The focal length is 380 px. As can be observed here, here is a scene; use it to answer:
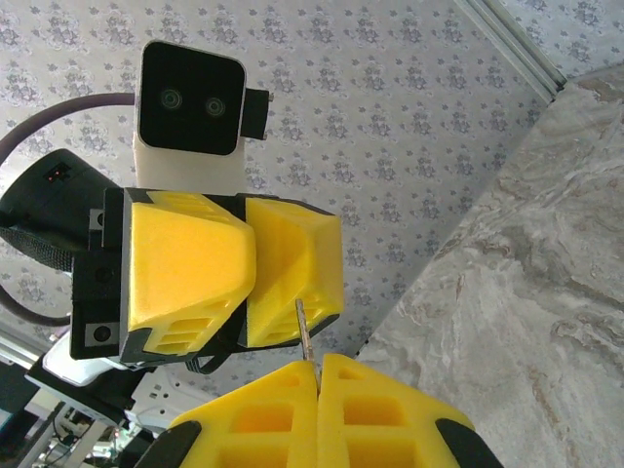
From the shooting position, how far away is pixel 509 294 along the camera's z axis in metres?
0.522

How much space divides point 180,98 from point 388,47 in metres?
0.665

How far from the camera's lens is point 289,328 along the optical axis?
130 millimetres

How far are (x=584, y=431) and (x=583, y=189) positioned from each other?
329mm

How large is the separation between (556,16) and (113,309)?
82.2 centimetres

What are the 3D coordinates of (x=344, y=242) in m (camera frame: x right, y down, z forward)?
(0.063, 0.016, 0.772)

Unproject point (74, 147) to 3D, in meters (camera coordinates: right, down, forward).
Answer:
(-0.410, -0.149, 0.648)

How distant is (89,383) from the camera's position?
1.407ft

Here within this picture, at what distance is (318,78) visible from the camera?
0.706 metres

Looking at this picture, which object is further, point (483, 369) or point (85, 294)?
point (483, 369)

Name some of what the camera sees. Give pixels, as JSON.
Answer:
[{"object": "key", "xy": [303, 331]}]

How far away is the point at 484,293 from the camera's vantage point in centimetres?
56.3

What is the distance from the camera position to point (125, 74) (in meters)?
0.644

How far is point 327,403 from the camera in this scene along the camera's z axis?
6.9 cm

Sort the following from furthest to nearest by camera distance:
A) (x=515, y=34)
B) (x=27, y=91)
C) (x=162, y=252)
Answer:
(x=515, y=34)
(x=27, y=91)
(x=162, y=252)

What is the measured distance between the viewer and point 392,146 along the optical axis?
75.6cm

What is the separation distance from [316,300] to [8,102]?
75.2 centimetres

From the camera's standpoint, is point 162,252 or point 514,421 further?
point 514,421
